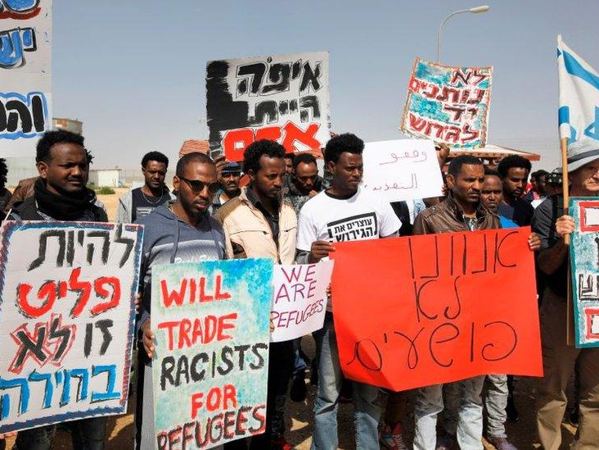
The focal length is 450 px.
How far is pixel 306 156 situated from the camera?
4940mm

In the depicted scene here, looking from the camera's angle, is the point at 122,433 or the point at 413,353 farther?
the point at 122,433

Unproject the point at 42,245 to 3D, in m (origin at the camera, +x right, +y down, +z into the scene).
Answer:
(-1.32, 0.11, 2.20)

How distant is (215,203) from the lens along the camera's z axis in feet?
19.7

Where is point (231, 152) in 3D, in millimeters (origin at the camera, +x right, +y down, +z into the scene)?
(-807, -854, 5268)

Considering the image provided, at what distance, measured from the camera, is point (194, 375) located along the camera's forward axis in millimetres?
2604

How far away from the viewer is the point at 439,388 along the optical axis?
3384 mm

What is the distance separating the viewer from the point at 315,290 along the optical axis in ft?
10.3

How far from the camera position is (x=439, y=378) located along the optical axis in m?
3.27

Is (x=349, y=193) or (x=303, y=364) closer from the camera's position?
(x=349, y=193)

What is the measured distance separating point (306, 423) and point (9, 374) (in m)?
3.07

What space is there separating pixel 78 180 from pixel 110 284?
0.69 meters

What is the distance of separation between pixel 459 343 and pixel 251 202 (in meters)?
1.89

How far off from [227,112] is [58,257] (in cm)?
357

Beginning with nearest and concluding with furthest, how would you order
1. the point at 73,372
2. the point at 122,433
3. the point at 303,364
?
1. the point at 73,372
2. the point at 122,433
3. the point at 303,364

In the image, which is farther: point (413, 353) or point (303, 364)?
point (303, 364)

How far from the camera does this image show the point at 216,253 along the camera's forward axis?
2841 mm

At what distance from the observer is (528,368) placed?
3.38 meters

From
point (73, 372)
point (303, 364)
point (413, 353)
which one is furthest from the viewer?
point (303, 364)

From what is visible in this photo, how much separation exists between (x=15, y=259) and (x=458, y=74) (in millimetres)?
6854

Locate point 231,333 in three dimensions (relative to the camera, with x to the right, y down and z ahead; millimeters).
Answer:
(-425, 667, 2740)

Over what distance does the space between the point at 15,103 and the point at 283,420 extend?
3419 mm

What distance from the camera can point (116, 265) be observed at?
7.93 feet
